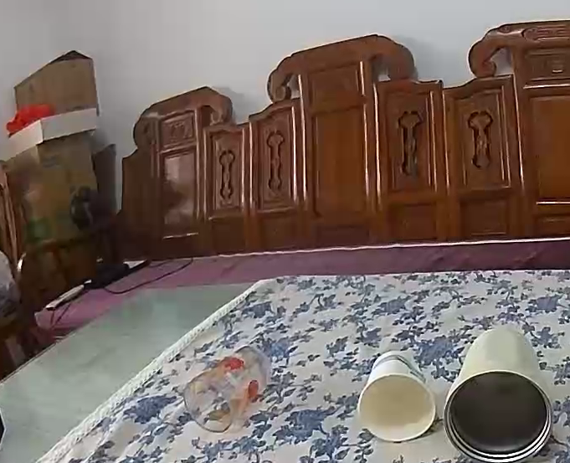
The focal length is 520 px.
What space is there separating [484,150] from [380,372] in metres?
1.154

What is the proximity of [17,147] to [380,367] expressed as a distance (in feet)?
6.942

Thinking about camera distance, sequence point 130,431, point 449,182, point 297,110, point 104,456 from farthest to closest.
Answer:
point 297,110 > point 449,182 > point 130,431 > point 104,456

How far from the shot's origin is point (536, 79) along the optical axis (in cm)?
134.6

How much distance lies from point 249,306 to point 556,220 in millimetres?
929

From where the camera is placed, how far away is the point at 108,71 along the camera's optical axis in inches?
89.56

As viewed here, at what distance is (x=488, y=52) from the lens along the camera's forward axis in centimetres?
141.0

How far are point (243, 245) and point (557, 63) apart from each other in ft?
3.996

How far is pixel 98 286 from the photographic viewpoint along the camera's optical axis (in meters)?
1.882

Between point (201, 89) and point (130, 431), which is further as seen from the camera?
point (201, 89)

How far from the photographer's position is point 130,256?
2194 mm

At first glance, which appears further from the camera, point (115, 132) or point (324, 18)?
point (115, 132)

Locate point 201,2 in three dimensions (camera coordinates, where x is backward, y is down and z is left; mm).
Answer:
(-1943, -926, 386)

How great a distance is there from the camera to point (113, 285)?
1839 millimetres

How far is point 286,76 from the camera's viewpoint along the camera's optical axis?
69.89 inches

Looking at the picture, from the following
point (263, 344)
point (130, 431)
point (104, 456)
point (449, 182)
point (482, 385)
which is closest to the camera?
point (482, 385)

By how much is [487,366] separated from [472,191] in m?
1.163

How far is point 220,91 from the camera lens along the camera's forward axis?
1975 millimetres

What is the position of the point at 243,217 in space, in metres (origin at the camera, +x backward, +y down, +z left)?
(-1.883, -0.054, 0.150)

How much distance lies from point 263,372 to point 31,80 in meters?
2.208

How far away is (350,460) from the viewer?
436mm

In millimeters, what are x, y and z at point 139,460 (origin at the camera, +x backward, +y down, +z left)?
(-519, 238, 174)

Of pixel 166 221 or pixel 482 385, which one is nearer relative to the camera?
pixel 482 385
